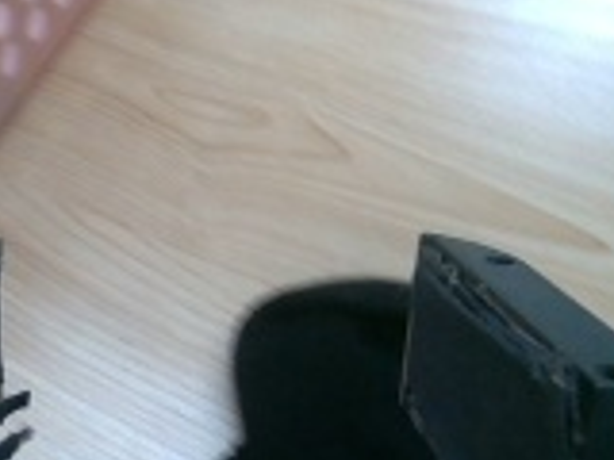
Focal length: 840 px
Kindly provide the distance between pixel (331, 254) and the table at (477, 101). My estimate is 6.9 centimetres.
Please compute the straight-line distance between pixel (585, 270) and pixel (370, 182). approx 6.0 centimetres
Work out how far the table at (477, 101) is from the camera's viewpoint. About 26.2 centimetres.
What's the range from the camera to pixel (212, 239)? 22.9 centimetres from the camera.
